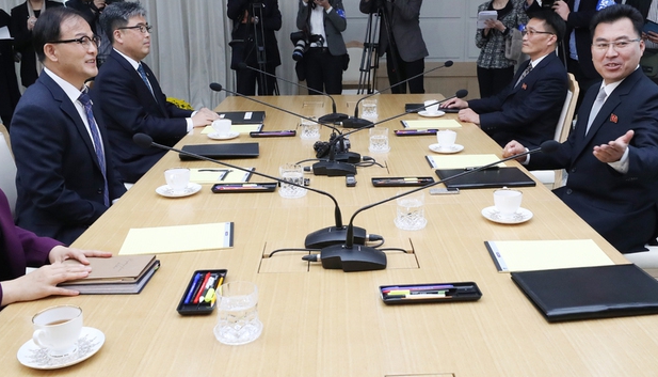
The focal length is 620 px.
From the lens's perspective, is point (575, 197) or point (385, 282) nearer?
point (385, 282)

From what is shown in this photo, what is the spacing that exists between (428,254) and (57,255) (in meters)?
0.92

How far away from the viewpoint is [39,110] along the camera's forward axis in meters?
2.07

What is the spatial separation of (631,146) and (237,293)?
153 centimetres

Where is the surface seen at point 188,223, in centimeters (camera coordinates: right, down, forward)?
(-40, 10, 177)

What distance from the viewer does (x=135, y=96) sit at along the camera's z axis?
307 cm

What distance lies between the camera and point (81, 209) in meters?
2.15

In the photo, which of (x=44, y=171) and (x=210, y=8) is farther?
(x=210, y=8)

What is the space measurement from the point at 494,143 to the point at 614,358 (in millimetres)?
1719

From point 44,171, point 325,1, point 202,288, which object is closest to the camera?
point 202,288

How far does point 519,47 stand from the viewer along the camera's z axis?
192 inches

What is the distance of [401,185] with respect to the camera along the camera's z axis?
6.65 feet

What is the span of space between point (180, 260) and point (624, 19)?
1783 mm

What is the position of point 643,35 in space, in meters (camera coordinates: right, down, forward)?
(1.22, -0.59, 2.29)

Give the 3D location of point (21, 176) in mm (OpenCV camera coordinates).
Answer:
(-1019, -42, 2106)

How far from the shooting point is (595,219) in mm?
2163

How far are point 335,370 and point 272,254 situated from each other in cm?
52

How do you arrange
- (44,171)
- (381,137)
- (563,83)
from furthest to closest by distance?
(563,83)
(381,137)
(44,171)

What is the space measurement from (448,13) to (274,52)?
1.81 metres

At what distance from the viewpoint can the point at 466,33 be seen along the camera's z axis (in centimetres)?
609

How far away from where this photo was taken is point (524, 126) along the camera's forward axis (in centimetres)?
319

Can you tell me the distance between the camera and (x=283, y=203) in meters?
1.93

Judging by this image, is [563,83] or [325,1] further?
[325,1]
